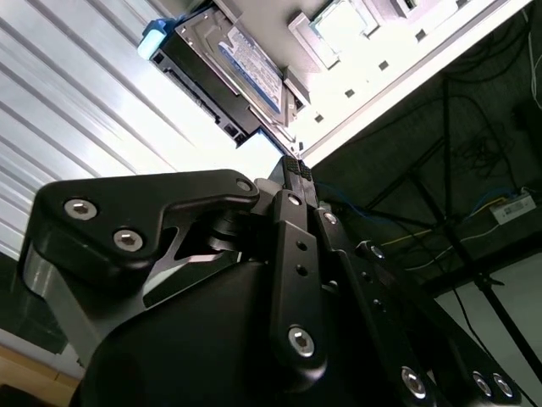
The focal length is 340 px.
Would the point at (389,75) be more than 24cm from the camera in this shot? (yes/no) yes
